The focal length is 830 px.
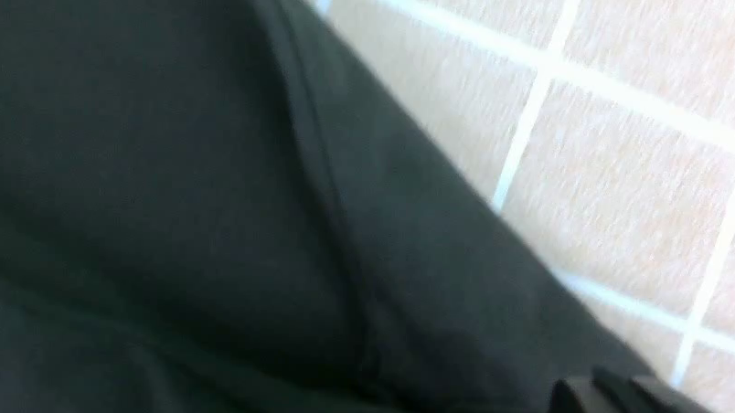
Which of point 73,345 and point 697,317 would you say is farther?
point 697,317

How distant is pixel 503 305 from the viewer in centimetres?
16.1

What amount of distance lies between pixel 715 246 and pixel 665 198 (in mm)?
14

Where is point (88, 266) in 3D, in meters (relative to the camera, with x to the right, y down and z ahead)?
(-0.054, 0.012, 0.157)

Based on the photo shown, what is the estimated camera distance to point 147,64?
16.1 centimetres

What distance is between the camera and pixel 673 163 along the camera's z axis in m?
0.18

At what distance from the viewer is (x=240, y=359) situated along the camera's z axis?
0.16 metres

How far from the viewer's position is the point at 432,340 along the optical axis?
0.524 feet

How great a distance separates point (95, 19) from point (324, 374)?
8.3 cm

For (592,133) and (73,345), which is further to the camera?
(592,133)

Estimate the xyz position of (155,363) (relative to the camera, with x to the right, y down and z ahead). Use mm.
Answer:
(-41, 30, 156)

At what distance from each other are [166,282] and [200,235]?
0.01 metres

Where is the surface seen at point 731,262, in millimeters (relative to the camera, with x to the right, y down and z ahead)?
(76, 12, 180)

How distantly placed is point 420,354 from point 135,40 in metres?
0.08

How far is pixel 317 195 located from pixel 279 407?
42 millimetres

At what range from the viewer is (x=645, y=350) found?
0.18m

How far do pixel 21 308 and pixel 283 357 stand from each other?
51 millimetres

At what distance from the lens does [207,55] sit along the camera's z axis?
0.535 ft

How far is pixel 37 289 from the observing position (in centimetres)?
15.4

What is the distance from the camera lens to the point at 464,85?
17.3 centimetres
